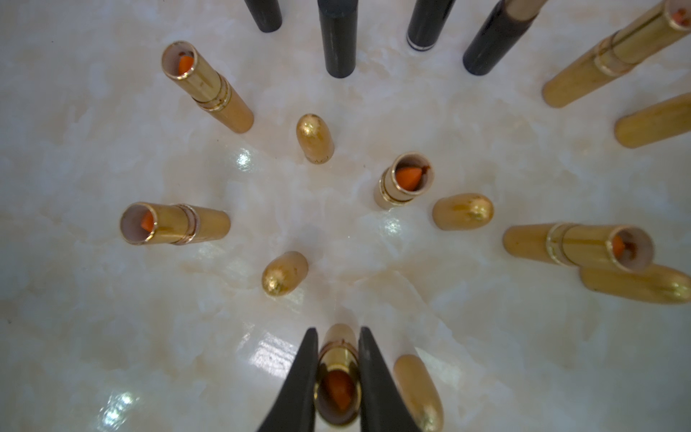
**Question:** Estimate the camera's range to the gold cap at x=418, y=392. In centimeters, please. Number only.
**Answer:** 11.4

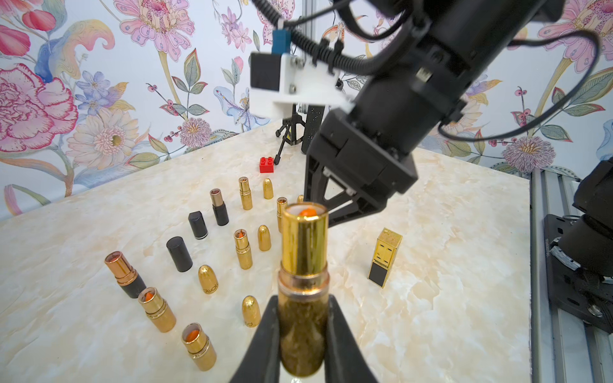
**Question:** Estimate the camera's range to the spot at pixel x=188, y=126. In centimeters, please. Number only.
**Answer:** 60.2

